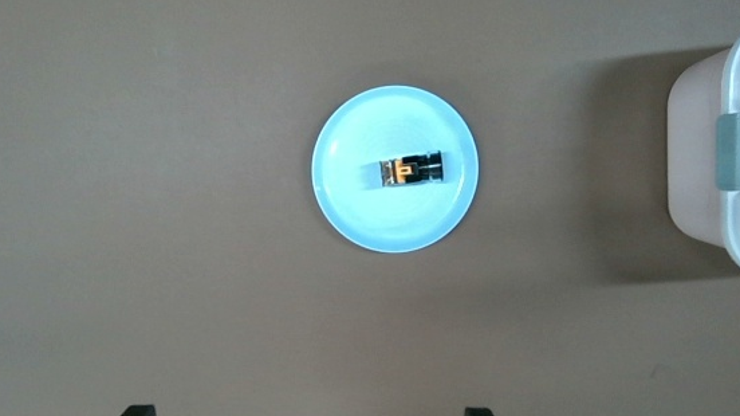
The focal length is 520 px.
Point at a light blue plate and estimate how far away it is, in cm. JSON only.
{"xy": [388, 122], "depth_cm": 58.1}
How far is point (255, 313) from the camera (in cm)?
62.9
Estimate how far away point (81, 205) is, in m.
0.621
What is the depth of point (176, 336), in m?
0.638
